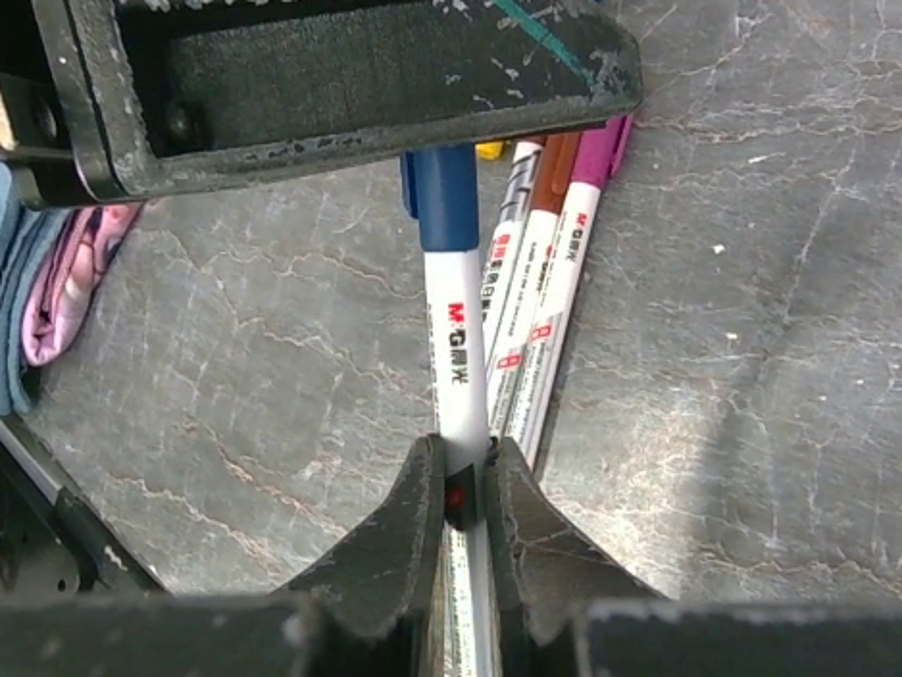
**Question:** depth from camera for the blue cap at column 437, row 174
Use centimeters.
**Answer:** 12.5cm

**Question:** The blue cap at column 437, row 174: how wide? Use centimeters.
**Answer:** 1.3cm

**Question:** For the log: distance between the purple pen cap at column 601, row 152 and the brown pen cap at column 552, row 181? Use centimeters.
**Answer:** 1.7cm

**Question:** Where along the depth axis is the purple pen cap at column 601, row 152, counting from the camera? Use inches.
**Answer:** 9.0in

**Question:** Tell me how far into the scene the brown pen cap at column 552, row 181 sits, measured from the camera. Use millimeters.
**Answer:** 234mm

